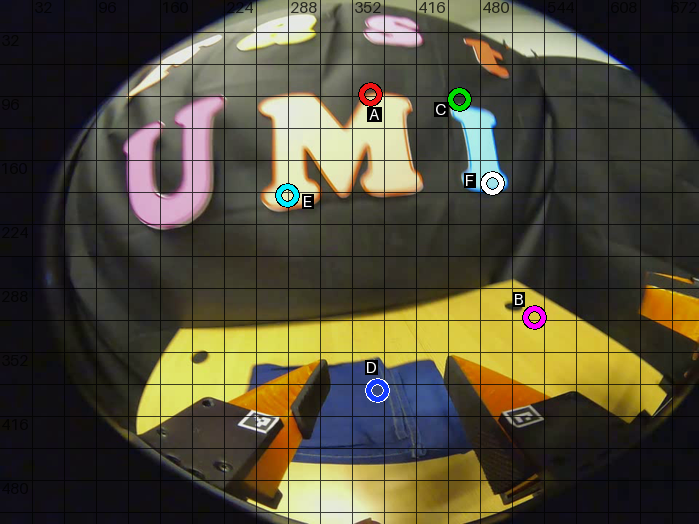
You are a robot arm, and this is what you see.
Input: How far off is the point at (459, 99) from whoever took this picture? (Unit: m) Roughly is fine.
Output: About 0.27 meters.
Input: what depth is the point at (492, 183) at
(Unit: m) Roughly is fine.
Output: About 0.36 meters.
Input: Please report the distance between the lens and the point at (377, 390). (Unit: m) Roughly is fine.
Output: About 0.27 meters.
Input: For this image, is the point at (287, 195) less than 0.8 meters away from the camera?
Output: Yes.
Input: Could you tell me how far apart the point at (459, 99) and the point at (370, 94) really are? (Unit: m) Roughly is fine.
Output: About 0.16 meters.
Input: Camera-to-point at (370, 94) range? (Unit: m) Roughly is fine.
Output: About 0.26 meters.
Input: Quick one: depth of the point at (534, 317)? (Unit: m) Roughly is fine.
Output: About 0.35 meters.
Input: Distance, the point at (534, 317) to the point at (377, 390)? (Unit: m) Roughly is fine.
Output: About 0.35 meters.
